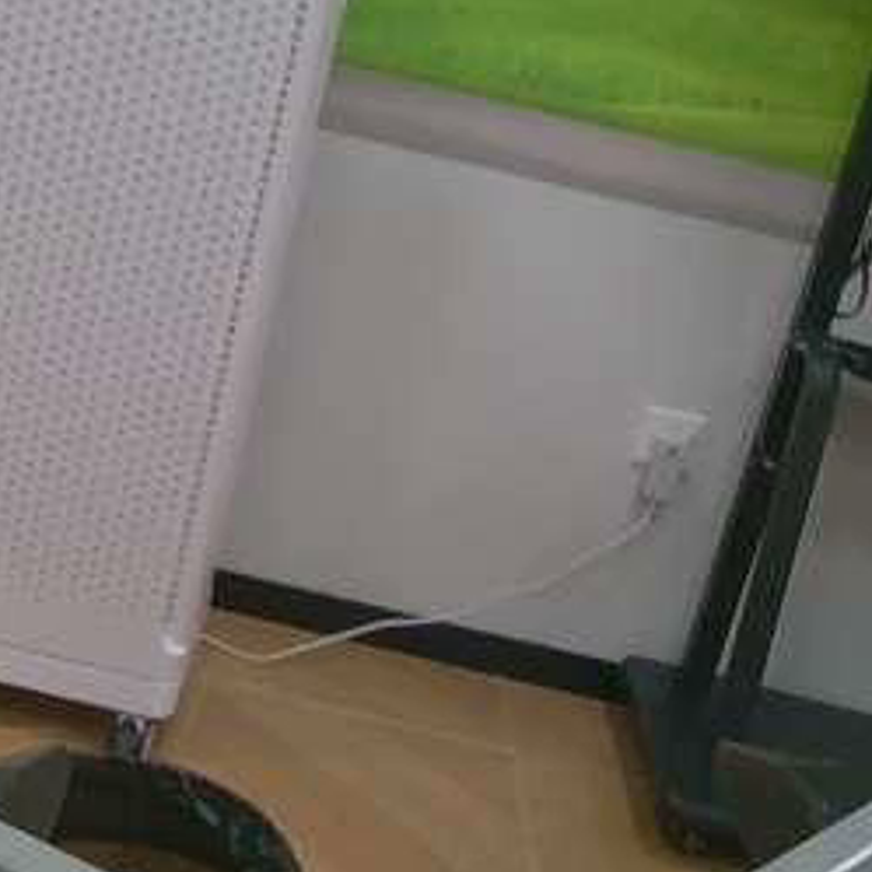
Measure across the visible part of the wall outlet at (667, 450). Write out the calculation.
Physical size ~ 12.8 cm
Endpoints: (659, 504), (673, 411)
Size in the image = sqrt((673 - 659)**2 + (504 - 411)**2) = 94 px
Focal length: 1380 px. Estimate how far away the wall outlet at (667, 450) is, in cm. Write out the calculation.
Depth = focal length * physical size / size in the image = 1380 * 12.8 / 94 = 187.9 cm
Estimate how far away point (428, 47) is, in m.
1.77
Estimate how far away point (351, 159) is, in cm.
181.2
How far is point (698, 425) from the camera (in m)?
1.87
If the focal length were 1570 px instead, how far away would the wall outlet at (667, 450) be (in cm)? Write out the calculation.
Depth = focal length * physical size / size in the image = 1570 * 12.8 / 94 = 213.8 cm
